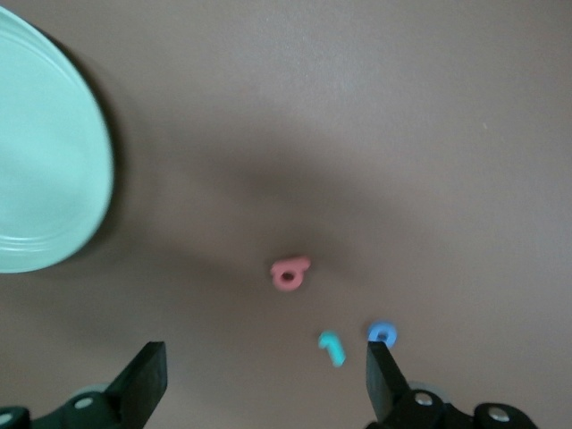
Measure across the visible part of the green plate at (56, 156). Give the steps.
True size ≈ 15.7 cm
Edge pixels: (56, 48), (56, 262)
Size in pixels = 262 − 48 = 214 px
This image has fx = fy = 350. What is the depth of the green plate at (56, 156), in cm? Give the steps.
Depth = focal length × true size ÷ size in pixels = 350 × 15.7 ÷ 214 = 25.7 cm
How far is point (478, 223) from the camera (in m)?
0.283
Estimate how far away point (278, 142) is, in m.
0.267
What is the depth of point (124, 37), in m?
0.246
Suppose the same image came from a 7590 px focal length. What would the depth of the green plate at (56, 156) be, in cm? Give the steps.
Depth = focal length × true size ÷ size in pixels = 7590 × 15.7 ÷ 214 = 556.8 cm
